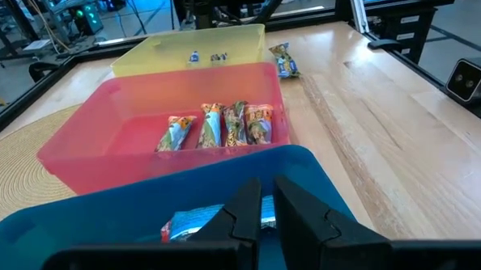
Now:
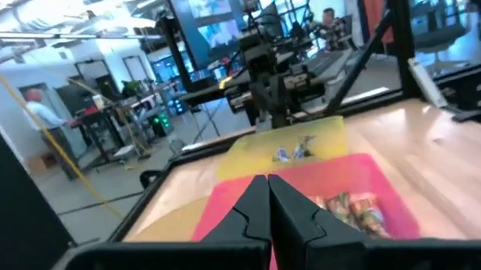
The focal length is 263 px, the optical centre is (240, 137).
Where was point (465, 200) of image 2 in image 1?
[347, 118]
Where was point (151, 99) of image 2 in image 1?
out of view
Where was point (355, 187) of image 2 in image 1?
[254, 98]
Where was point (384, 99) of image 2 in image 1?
[314, 17]
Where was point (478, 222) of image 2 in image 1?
[350, 137]
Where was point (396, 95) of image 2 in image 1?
[327, 15]
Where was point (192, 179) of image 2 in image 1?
[95, 78]
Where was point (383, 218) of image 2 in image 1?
[270, 128]
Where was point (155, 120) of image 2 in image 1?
[79, 13]
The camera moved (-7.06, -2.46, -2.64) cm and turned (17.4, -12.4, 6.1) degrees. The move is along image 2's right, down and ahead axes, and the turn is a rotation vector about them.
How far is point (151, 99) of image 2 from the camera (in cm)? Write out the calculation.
In image 1: out of view, so can't triangulate
Estimated depth ≈ 462.0 cm
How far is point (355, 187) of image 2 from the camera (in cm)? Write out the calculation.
In image 1: (254, 98)
Lens distortion: small
With the camera's turn undone = (254, 98) rotated by (-17.4, 12.4, -6.1) degrees = (313, 174)
Disparity in x = 313 - 355 = -42 px
Pixels from centre = 313 - 240 = 73 px
Depth = (focal length · move right - pixels from centre · move ahead) / disparity = (263 · (-7.06) - 73 · (-2.64)) / (-42) = (-1856.78 - (-192.72)) / (-42) = -1664.06 / (-42) = 39.6 cm
